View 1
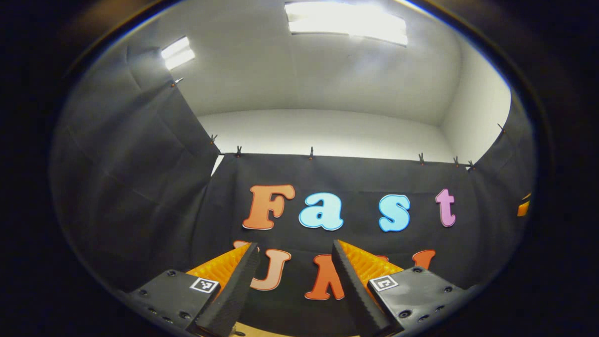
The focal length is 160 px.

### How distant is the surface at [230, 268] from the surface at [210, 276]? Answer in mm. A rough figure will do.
18 millimetres.

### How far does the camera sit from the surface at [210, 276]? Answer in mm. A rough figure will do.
66 millimetres.

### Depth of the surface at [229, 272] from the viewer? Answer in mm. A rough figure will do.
77 millimetres.

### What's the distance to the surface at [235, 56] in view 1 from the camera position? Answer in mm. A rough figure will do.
1202 millimetres.

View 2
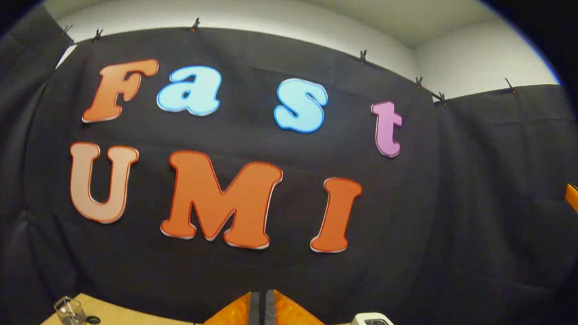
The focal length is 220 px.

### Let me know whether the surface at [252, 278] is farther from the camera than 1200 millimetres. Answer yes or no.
No.

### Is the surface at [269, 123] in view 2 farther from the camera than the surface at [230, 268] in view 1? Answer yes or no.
Yes.

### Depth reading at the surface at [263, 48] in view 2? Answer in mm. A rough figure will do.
624 millimetres.

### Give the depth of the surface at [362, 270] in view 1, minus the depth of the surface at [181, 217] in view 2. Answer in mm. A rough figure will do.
-425 millimetres.

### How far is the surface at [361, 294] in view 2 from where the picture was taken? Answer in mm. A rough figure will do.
645 millimetres.

